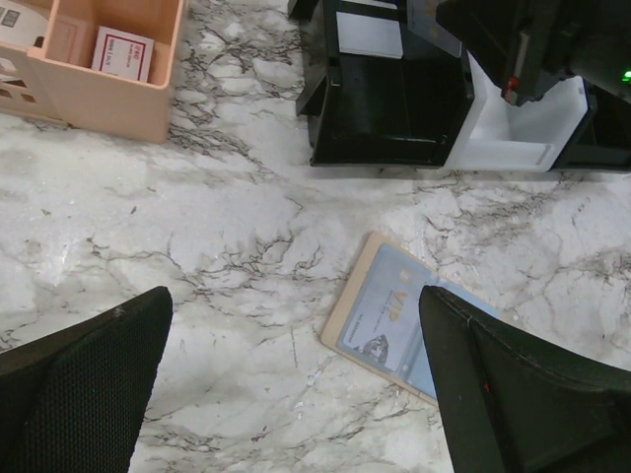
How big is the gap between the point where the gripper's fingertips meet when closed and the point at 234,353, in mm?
187

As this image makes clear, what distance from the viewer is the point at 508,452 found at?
0.084m

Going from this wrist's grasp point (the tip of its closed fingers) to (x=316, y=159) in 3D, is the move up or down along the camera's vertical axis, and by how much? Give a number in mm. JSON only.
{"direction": "up", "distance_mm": 80}

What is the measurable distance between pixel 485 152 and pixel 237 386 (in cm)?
28.5

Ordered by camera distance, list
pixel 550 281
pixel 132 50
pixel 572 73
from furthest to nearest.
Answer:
pixel 550 281
pixel 132 50
pixel 572 73

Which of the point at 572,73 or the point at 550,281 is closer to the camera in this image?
the point at 572,73

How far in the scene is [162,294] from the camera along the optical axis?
140 millimetres

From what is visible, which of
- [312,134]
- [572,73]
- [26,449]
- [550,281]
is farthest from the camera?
[550,281]

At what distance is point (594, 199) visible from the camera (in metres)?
0.465

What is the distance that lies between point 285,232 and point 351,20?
209 mm

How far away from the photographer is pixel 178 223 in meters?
0.317

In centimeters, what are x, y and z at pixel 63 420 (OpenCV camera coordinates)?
(-5.0, 3.6, 8.3)

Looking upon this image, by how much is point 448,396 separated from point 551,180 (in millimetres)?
405

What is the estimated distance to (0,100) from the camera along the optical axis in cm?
27.6

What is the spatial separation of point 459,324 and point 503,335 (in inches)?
0.59

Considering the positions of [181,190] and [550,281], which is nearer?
[181,190]

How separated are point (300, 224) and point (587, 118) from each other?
0.269 meters

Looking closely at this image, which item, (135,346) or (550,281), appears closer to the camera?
(135,346)

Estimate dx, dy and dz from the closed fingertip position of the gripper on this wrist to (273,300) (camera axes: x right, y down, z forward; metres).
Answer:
(-0.026, 0.029, 0.182)

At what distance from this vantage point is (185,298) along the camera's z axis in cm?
31.0

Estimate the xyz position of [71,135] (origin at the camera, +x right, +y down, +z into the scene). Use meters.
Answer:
(-0.173, -0.072, 0.302)

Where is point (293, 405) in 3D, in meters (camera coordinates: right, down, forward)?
(-0.017, 0.129, 0.323)

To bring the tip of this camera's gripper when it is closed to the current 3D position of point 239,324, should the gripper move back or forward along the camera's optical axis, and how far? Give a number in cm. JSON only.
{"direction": "forward", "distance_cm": 17.1}

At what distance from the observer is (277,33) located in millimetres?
370

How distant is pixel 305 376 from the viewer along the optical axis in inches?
12.98

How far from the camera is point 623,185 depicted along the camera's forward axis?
48.5 cm

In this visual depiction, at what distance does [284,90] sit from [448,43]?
135mm
